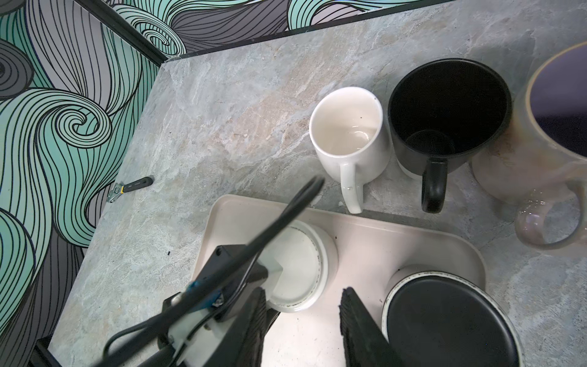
If the handle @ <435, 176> tows the big white ceramic mug @ <335, 119> behind it, which way is the pair heading in the image, right or left?
A. left
B. right
Answer:
B. right
If the handle's image x-coordinate (increasing rightward) were mistakenly reported using the big white ceramic mug @ <335, 119>'s, would the value be too large or too small?
A. too large
B. too small
Answer:
B. too small
Would cropping away the left half of this picture keep the black mug @ <449, 112> in view?
A. no
B. yes
Answer:
B. yes
A laser rangefinder at the camera fires one pulse that strikes both the big white ceramic mug @ <335, 119> and the handle. Does the reflection off the big white ceramic mug @ <335, 119> come back later?
A. yes
B. no
Answer:
A. yes
If a pan meant to centre the black mug @ <449, 112> went the wrong way, which edge of the view would the black mug @ <449, 112> drift toward, right or left?
A. right
B. left
Answer:
A. right
If depth is the z coordinate along the optical axis, pointing away from the lens, is the depth of the big white ceramic mug @ <335, 119> higher than that of the handle?
A. yes
B. no
Answer:
A. yes
